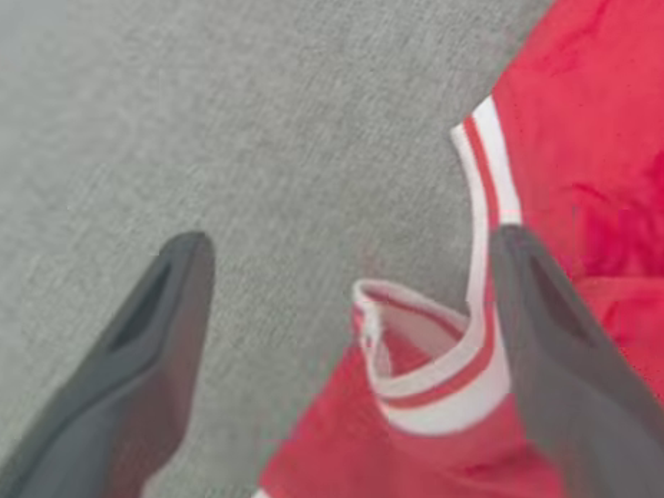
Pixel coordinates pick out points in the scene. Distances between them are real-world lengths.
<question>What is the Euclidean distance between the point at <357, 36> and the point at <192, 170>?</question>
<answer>0.070 meters</answer>
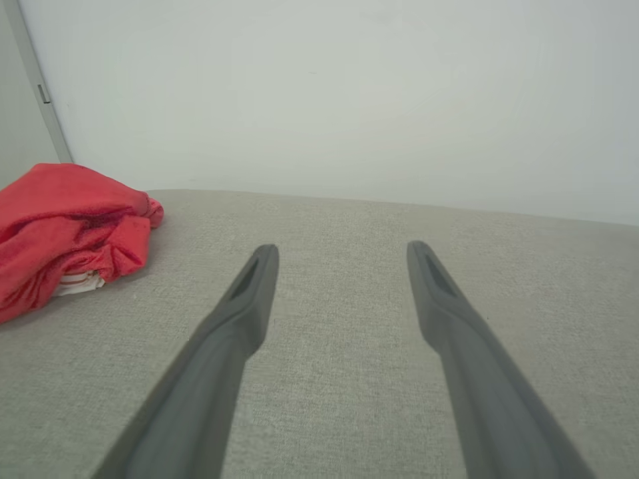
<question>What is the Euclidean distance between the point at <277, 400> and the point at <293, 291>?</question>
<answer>0.103 meters</answer>
